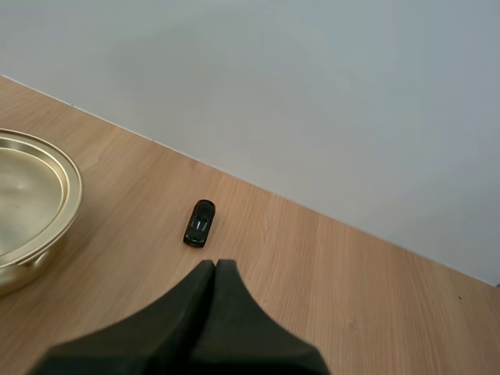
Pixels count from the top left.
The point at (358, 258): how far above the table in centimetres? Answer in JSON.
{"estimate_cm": 0.0}

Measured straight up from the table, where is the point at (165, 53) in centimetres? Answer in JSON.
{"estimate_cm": 14.3}

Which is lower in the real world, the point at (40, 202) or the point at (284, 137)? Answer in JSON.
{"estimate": "point at (40, 202)"}

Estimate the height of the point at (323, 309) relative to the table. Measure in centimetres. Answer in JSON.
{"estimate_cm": 0.0}

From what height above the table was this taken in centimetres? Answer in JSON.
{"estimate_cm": 31.6}

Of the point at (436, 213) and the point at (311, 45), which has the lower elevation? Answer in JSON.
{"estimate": "point at (436, 213)"}

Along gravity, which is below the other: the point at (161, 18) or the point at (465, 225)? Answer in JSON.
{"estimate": "point at (465, 225)"}

